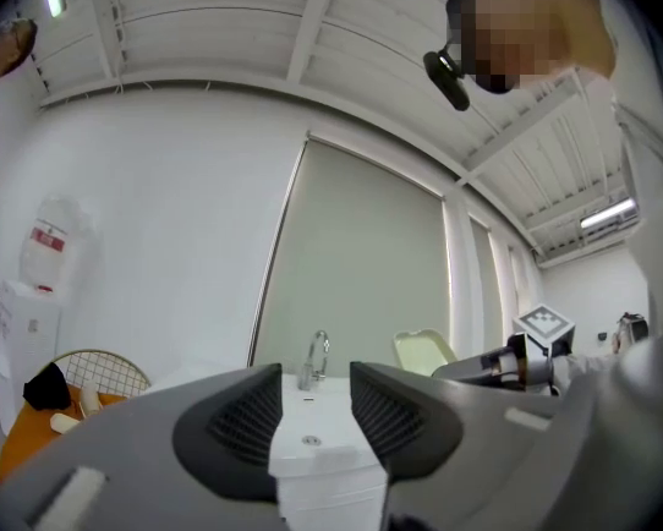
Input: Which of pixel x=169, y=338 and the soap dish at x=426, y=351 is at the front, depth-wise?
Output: soap dish at x=426, y=351
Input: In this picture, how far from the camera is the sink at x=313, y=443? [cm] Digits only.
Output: 29.2
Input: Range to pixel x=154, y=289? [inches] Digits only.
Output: 22.9
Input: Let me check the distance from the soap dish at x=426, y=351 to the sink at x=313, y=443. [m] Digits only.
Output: 0.306
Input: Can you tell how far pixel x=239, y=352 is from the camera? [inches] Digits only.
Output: 25.6
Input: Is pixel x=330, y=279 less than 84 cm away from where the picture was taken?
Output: Nope.
